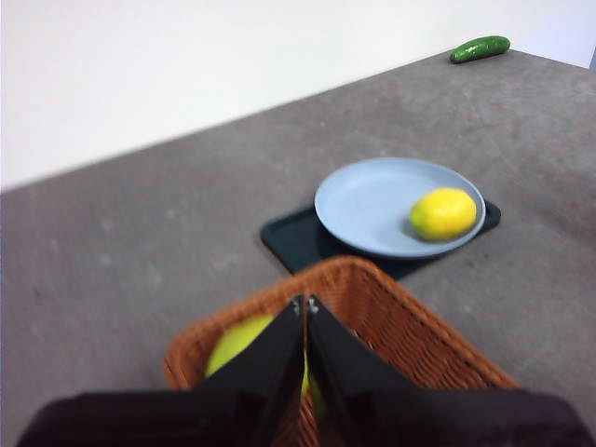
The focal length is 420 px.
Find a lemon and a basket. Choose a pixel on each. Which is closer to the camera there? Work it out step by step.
Lemon: at (444, 214), depth ≈ 45.9 cm
Basket: at (411, 327), depth ≈ 34.5 cm
Depths: 34.5 < 45.9
Answer: basket
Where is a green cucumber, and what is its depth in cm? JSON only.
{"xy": [480, 48], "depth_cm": 96.6}
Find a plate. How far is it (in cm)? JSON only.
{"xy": [369, 200], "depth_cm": 56.5}
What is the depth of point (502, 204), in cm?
55.2
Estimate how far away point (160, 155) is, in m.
0.698
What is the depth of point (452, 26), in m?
0.973
